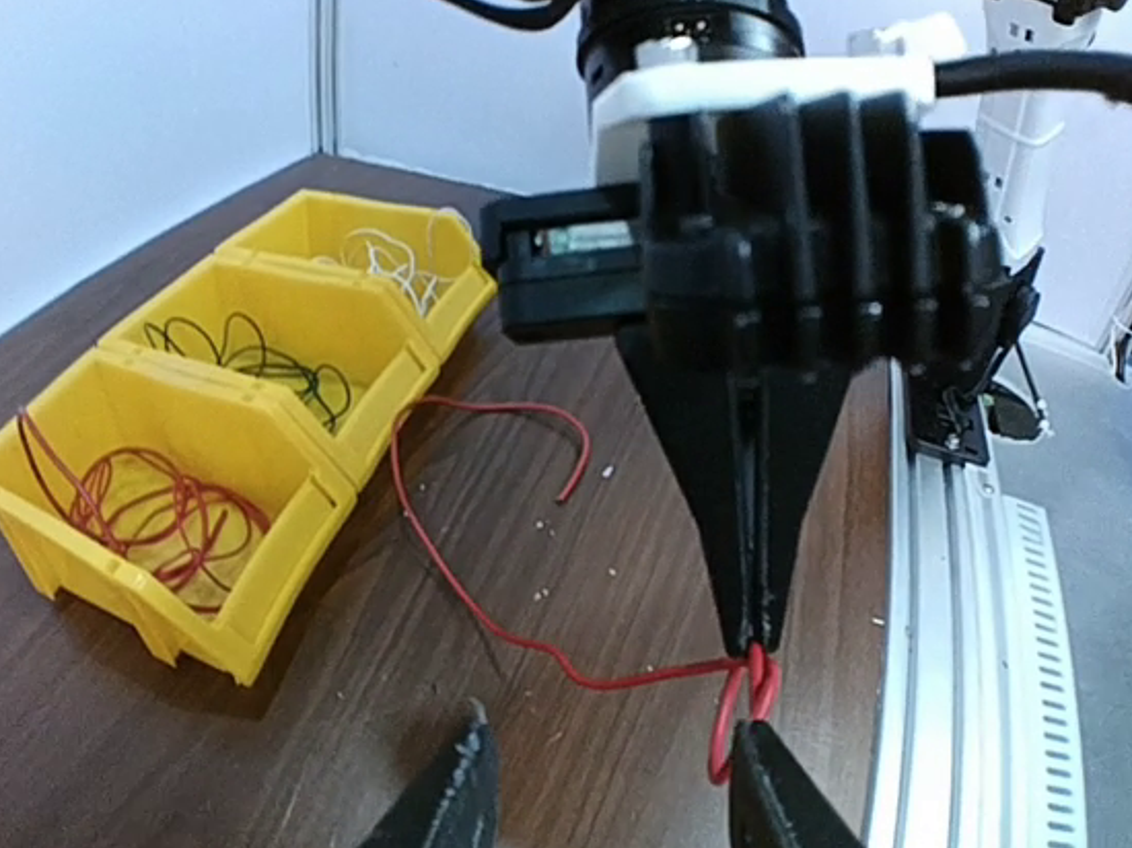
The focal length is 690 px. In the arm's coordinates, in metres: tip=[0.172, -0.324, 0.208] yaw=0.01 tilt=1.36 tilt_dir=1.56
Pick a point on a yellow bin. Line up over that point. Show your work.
Yellow bin: at (326, 320)
Spot straight below the gripper: (613, 752)
Gap right in the image ≈ -0.173 m
Gap up in the image ≈ 0.323 m
Image right, in the arm's axes = (cos(yaw), sin(yaw)) = (cos(0.01), sin(0.01)) = (1.000, 0.010)
Image up, in the arm's axes = (-sin(yaw), cos(yaw)) = (-0.010, 1.000)
Move = gap right * image right + gap up * image up = -0.173 * (1.000, 0.010) + 0.323 * (-0.010, 1.000) = (-0.176, 0.321) m
Goal = tip + move = (0.172, -0.324) + (-0.176, 0.321) = (-0.004, -0.003) m
Distance to move = sqrt((-0.176)^2 + 0.321^2) = 0.366 m
Lined up already (within 0.02 m)? 0.366 >= 0.02, so no
